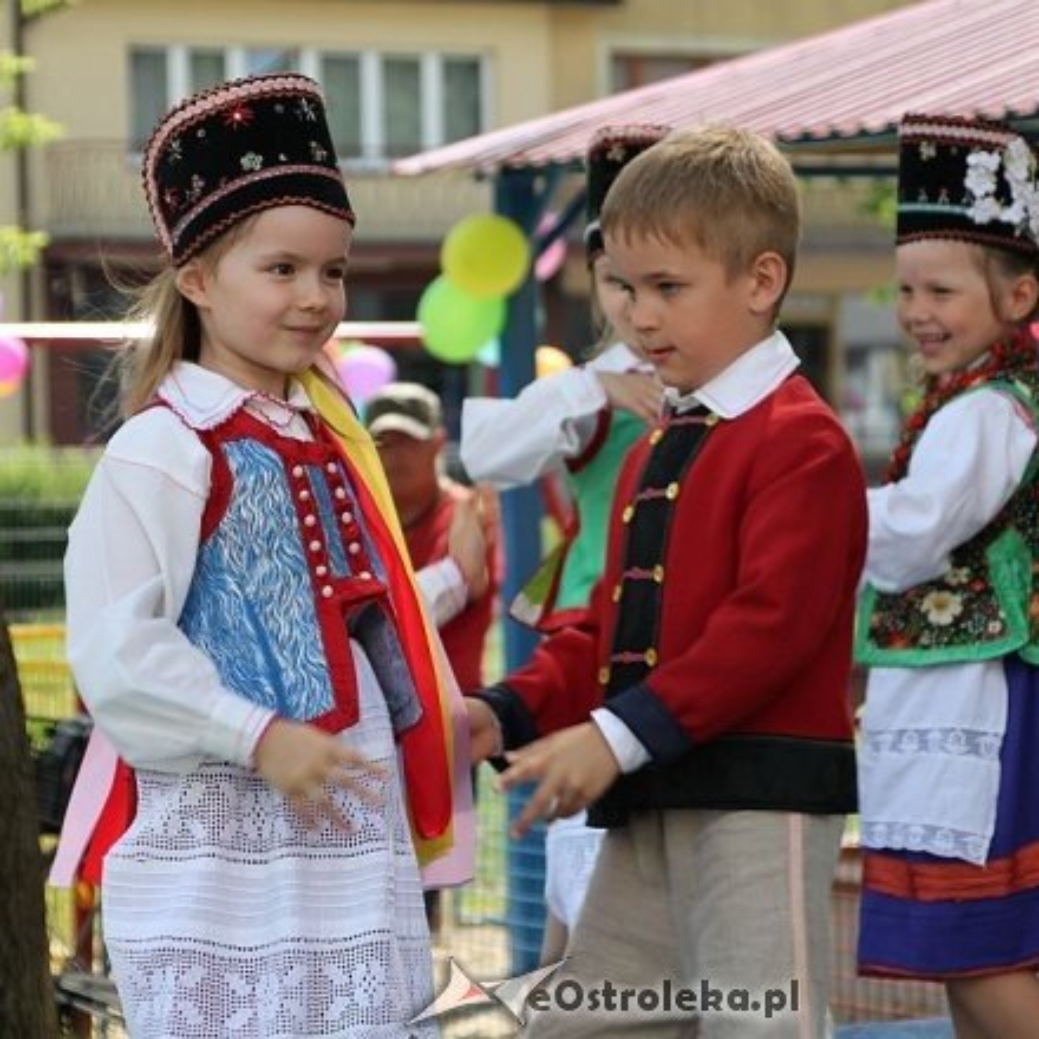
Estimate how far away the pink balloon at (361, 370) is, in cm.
2004.2
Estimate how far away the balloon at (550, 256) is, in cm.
1795.3
